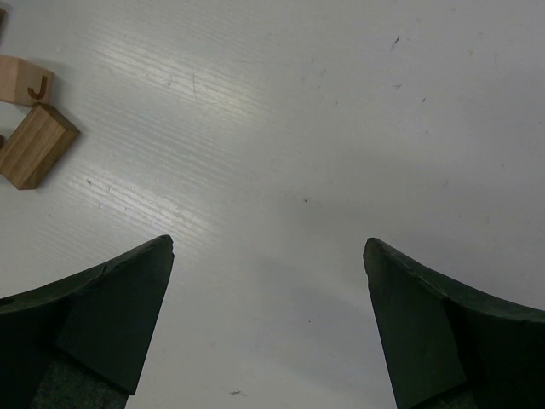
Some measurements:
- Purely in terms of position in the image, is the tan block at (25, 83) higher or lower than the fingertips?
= higher
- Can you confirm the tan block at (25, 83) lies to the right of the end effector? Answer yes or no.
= no
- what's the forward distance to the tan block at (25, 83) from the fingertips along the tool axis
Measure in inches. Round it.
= 5
